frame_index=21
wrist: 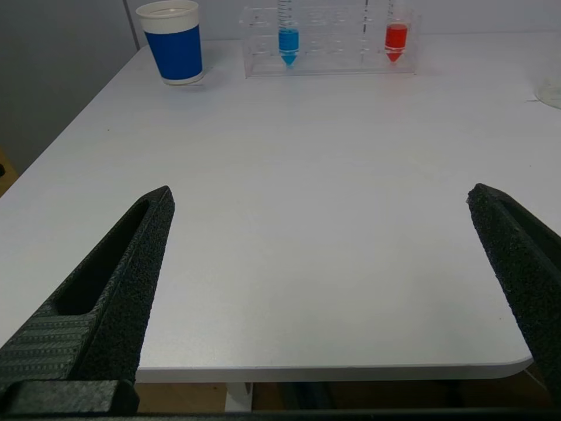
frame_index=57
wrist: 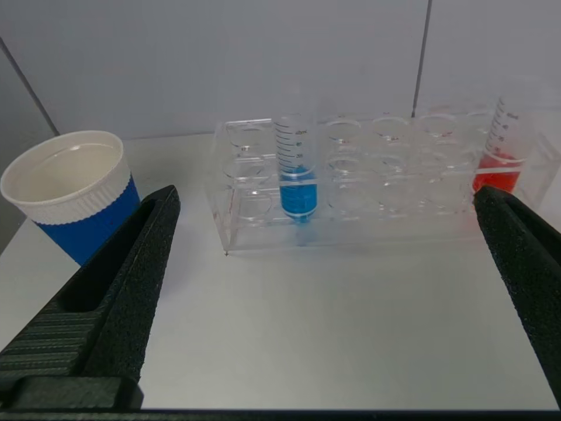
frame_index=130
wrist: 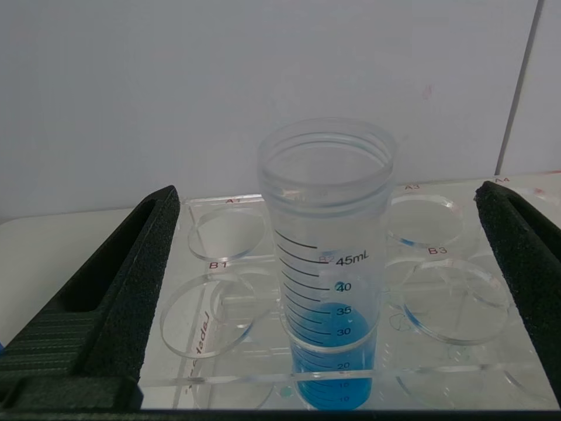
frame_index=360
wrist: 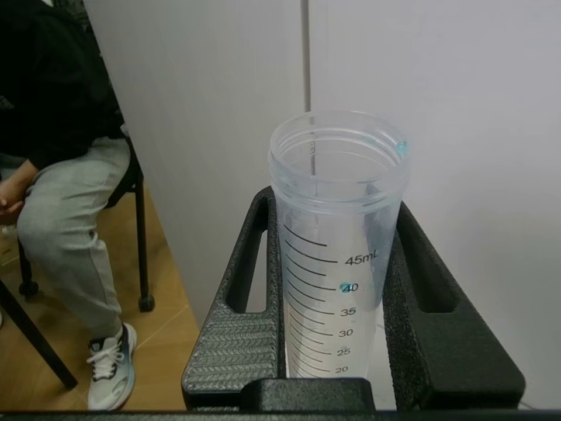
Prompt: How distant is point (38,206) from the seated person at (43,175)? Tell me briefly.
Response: Straight line: 12.2cm.

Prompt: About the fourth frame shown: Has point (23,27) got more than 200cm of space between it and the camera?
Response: no

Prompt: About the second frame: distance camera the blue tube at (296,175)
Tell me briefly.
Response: Around 26.1cm.

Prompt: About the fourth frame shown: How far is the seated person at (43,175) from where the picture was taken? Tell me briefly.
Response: Approximately 106.3cm.

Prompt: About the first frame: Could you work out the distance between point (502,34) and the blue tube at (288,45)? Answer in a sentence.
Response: That's roughly 39.7cm.

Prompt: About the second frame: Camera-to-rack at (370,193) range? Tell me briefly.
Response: Estimated at 32.2cm.

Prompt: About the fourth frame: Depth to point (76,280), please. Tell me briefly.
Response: Somewhere near 106.0cm.

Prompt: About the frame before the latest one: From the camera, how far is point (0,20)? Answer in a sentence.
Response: It's 23.7cm away.

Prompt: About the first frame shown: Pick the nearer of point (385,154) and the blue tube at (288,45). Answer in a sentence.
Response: Point (385,154) is closer to the camera.

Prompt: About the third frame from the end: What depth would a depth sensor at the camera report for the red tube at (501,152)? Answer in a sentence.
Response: I'd say 25.0cm.

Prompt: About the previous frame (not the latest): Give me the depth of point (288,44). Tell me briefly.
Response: Around 23.4cm.

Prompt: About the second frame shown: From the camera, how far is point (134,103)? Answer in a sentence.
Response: That's 44.1cm.

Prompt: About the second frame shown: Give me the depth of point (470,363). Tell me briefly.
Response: About 23.7cm from the camera.

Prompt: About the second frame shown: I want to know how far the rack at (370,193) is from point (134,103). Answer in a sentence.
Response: It comes to 29.5cm.

